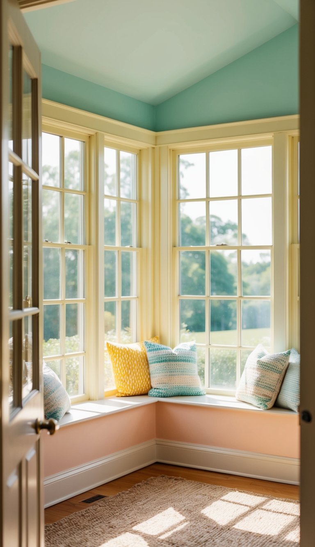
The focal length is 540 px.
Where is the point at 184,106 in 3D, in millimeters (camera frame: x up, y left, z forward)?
(1444, -235, 4641)

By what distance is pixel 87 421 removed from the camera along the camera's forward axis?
3699 millimetres

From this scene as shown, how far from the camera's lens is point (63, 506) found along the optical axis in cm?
338

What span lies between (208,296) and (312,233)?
9.75 feet

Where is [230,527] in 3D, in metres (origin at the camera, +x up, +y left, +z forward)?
(-1.47, -0.42, 3.12)

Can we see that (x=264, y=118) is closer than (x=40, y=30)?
No

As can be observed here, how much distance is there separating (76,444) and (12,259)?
2258mm

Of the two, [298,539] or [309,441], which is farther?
[298,539]

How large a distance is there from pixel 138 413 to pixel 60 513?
3.49 ft

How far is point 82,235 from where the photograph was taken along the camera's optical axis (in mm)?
4180

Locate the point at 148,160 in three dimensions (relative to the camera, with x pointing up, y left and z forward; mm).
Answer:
(994, 77, 4719)

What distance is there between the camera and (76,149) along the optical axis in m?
4.12

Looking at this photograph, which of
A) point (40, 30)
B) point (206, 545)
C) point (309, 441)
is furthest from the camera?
point (40, 30)

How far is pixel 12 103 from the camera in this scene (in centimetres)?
160

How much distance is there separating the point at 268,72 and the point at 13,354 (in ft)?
11.3

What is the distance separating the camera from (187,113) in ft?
15.2

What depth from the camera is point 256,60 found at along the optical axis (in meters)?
4.30

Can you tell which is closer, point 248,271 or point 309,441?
point 309,441

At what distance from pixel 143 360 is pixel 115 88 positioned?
221 cm

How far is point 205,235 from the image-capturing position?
15.1ft

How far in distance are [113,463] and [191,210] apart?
85.4 inches

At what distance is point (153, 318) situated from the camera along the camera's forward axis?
4.77 meters

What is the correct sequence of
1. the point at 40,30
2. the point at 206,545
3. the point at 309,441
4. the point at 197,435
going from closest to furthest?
the point at 309,441 → the point at 206,545 → the point at 40,30 → the point at 197,435
